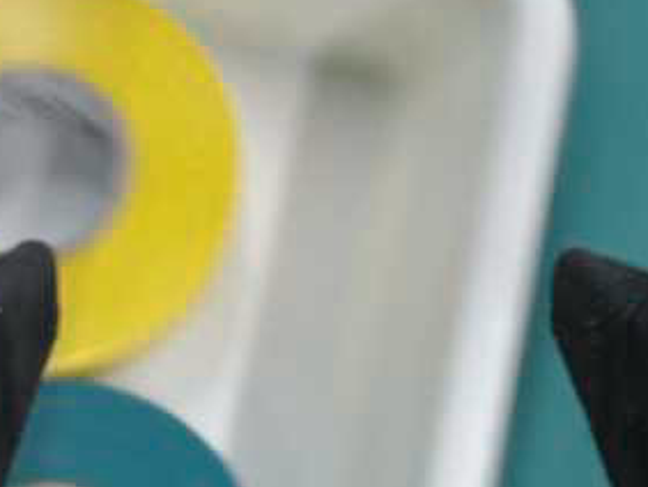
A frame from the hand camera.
From where this photo was taken, how far away is pixel (423,132)? (Unit: centimetres)

27.0

How far does the camera sit from the yellow roll at (21,150)? (Unit: centimetres)

26.6

What's the z-distance of pixel (373,279) from the camera? (Unit: centimetres)

26.8

Pixel (554,24) is how far from the camera? (Unit: centimetres)

24.4

How far back from the lens is pixel (10,143)? (Unit: centimetres)

26.6

